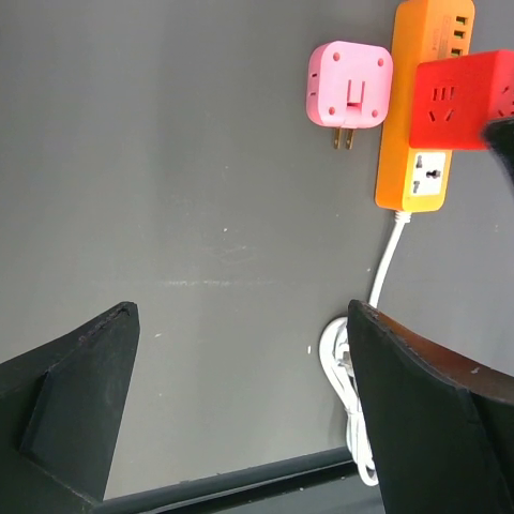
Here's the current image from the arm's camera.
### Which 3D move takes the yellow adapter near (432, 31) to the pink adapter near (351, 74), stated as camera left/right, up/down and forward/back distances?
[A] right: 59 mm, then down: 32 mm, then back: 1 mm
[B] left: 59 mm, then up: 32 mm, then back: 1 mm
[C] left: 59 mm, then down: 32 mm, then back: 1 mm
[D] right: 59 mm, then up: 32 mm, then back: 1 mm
C

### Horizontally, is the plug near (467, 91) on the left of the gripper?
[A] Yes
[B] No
B

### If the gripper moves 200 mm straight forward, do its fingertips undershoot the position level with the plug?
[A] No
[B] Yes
A

